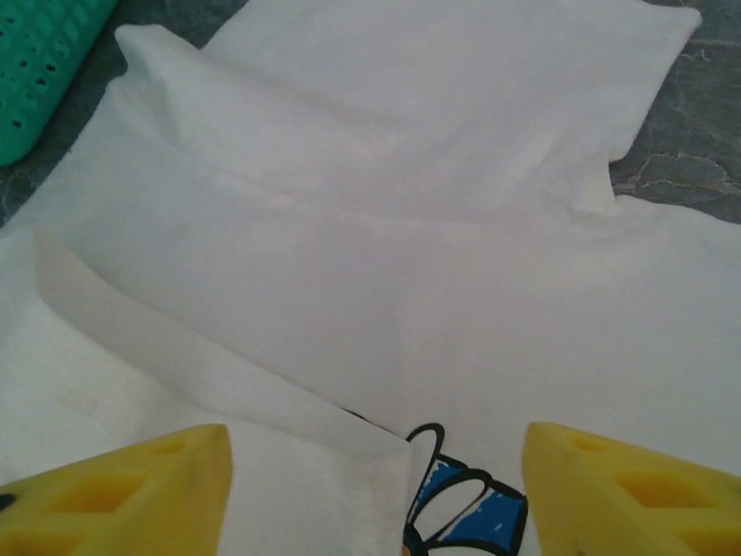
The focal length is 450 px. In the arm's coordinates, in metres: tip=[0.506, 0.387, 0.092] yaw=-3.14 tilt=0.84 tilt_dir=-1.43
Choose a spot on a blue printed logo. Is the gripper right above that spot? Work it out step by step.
Blue printed logo: pixel (457, 514)
Where the gripper would land: (405, 447)
Offset right in the image ≈ 0.017 m
Offset up in the image ≈ -0.020 m
Image right, in the arm's axes = (cos(yaw), sin(yaw)) = (cos(-3.14), sin(-3.14)) = (-1.000, -0.002)
Image up, in the arm's axes = (-sin(yaw), cos(yaw)) = (0.002, -1.000)
Move = offset right * image right + offset up * image up = 0.017 * (-1.000, -0.002) + (-0.020) * (0.002, -1.000) = (-0.017, 0.020) m
Goal = tip + move = (0.506, 0.387) + (-0.017, 0.020) = (0.489, 0.407) m
Distance to move = sqrt((-0.017)^2 + 0.020^2) = 0.026 m
Lined up (within 0.02 m)? 0.026 >= 0.02, so no
